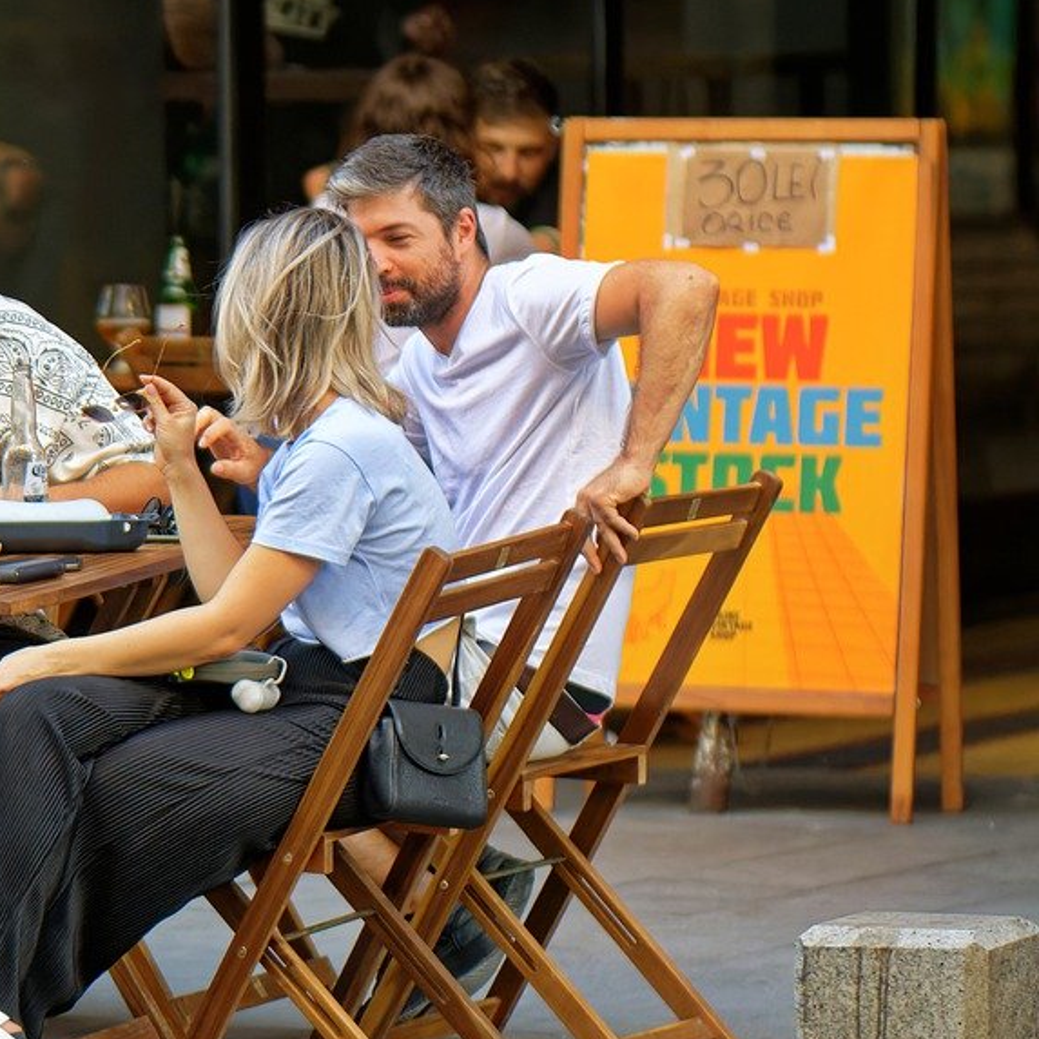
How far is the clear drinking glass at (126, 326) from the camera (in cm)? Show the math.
Endpoints: (122, 282), (122, 371)
Physical size ≈ 20.2 cm
Size in pixels = 371 − 282 = 89 px
Focal length ≈ 7260 px
Distance = focal length × physical size / size in pixels = 7260 × 20.2 / 89 = 1647.8 cm
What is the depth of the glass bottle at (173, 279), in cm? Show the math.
Endpoints: (179, 236), (171, 336)
Physical size ≈ 26.3 cm
Size in pixels = √((179 − 171)² + (336 − 236)²) = 100 px
Distance = focal length × physical size / size in pixels = 7260 × 26.3 / 100 = 1909.4 cm
